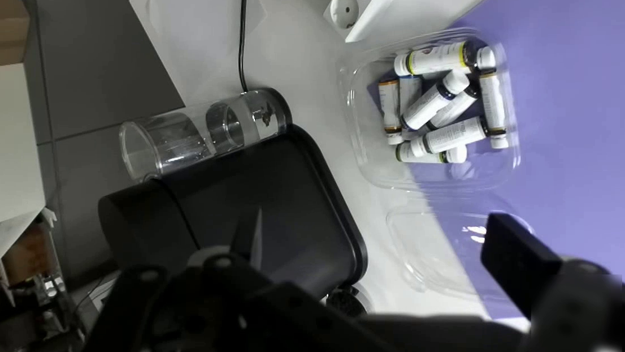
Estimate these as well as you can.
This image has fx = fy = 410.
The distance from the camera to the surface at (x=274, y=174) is 59.2 cm.
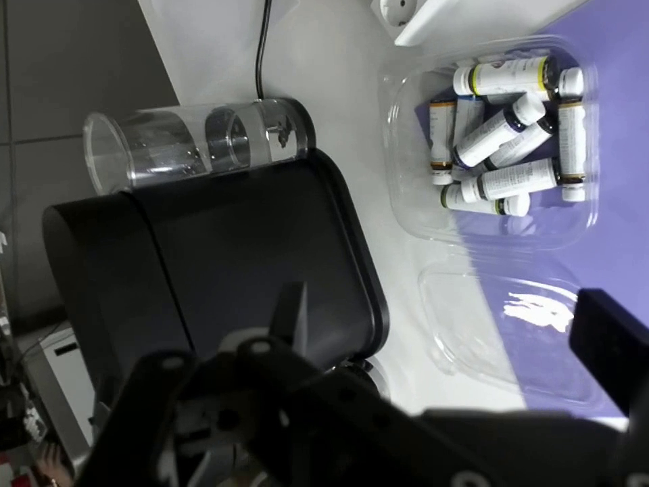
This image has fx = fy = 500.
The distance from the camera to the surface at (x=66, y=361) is 200.1 cm.
